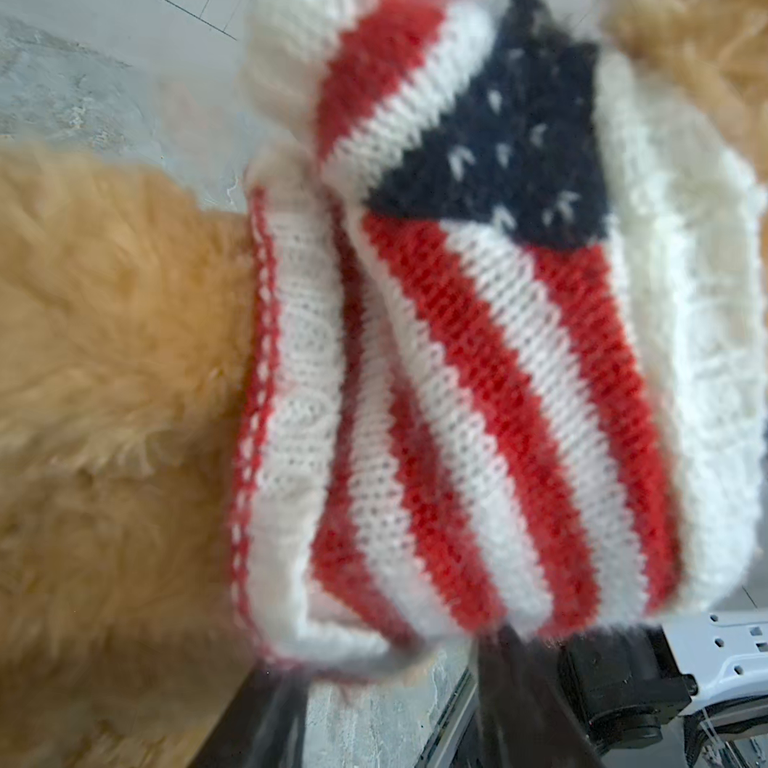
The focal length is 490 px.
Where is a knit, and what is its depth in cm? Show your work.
Location: (424, 291)
Edges: (257, 281), (763, 297)
Apparent size = √((763 − 257)² + (297 − 281)²) = 506 px
Actual size ≈ 6.6 cm
Distance from the camera = focal length × actual size / apparent size = 490 × 6.6 / 506 = 6.4 cm
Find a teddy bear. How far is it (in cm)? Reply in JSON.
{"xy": [283, 427], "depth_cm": 6.7}
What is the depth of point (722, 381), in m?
0.06
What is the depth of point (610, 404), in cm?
6.2
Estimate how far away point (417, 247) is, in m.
0.06
